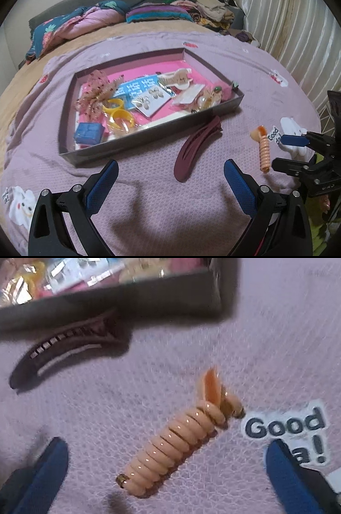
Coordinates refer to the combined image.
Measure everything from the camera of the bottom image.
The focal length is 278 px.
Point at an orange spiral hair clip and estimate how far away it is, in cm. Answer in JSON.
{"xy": [179, 437], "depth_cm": 14.0}
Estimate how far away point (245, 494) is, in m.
0.12
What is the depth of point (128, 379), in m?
0.18
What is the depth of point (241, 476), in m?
0.13
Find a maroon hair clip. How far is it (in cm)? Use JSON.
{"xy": [72, 347], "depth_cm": 20.5}
